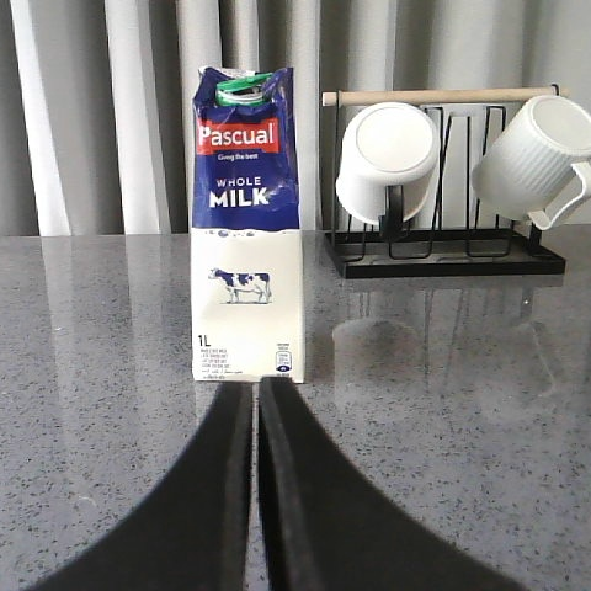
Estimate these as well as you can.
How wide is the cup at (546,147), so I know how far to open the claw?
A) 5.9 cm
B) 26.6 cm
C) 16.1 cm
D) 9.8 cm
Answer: D
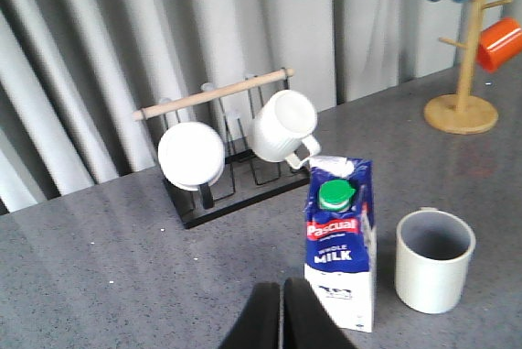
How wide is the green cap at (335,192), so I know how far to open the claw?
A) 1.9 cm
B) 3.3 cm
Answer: B
